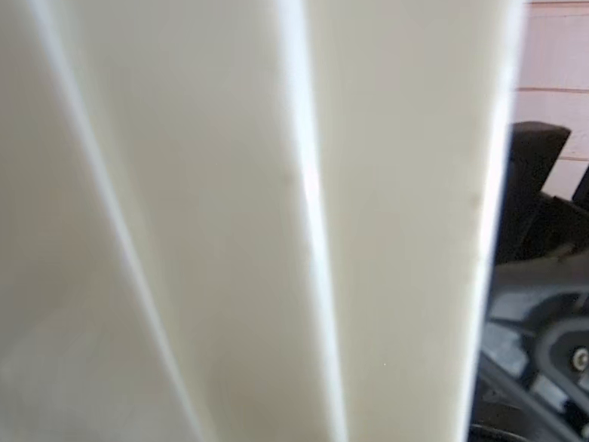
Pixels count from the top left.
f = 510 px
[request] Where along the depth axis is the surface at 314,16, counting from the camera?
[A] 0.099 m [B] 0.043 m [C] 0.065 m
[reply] B
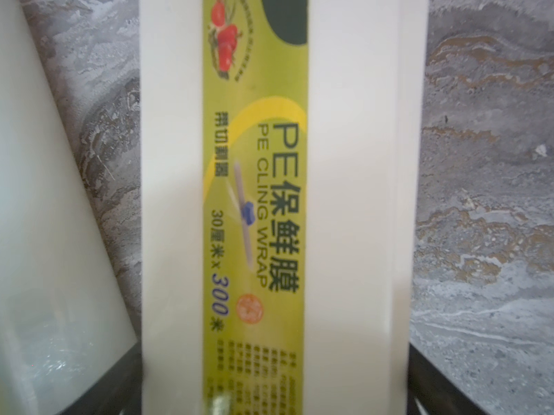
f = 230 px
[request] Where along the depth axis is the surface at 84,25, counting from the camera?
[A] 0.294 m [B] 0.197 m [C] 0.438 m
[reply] B
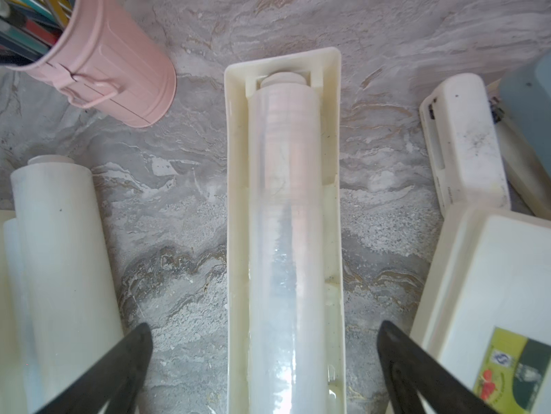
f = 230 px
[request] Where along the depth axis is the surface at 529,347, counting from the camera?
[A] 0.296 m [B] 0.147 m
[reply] B
